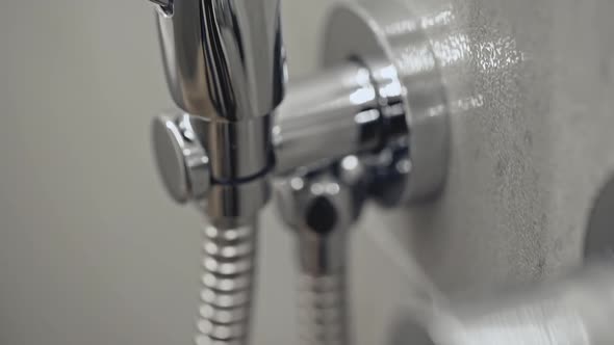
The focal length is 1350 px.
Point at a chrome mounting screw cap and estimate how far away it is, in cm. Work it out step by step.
Position in the image: (180, 158)
Edge pixels: (165, 115), (195, 201)
Size in pixels = sqrt((195 - 165)**2 + (201 - 115)**2) = 91 px
Physical size ~ 2.4 cm
Depth = focal length * physical size / size in pixels = 1350 * 2.4 / 91 = 35.6 cm
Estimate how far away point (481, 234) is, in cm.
34.8
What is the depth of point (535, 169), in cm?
31.5
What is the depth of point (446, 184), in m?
0.370
